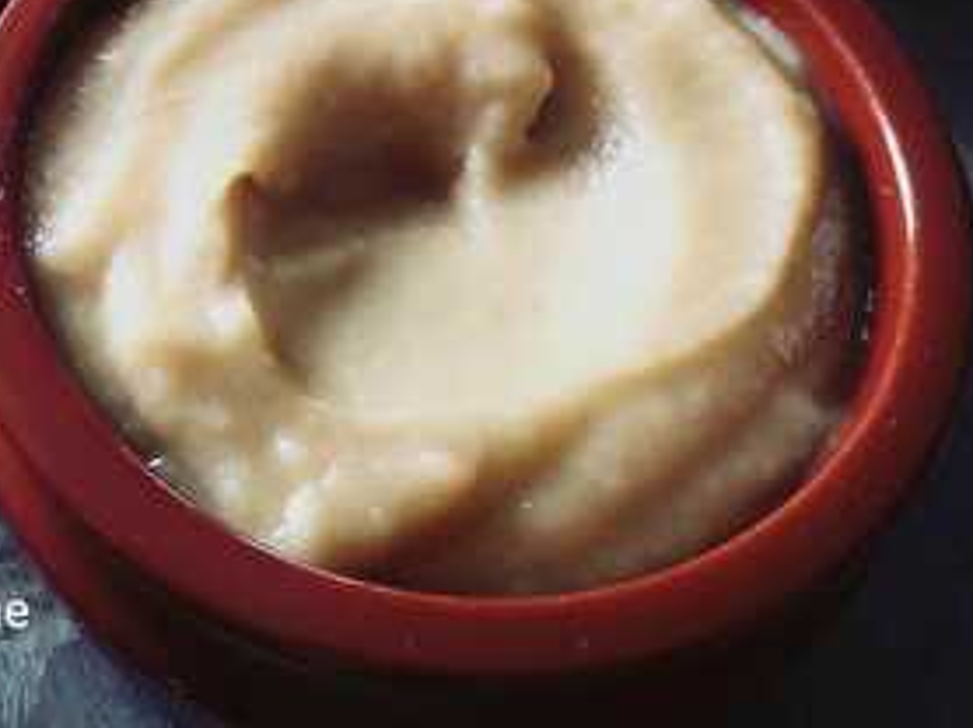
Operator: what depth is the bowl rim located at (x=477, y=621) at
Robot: 26.3 cm
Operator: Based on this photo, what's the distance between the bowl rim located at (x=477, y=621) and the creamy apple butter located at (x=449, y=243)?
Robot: 4.7 cm
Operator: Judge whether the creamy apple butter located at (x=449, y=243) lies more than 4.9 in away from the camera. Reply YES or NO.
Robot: YES
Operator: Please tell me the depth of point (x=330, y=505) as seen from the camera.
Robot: 27.0 cm
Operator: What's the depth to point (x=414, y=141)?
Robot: 30.2 cm
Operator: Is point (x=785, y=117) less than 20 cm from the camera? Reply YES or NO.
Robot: NO
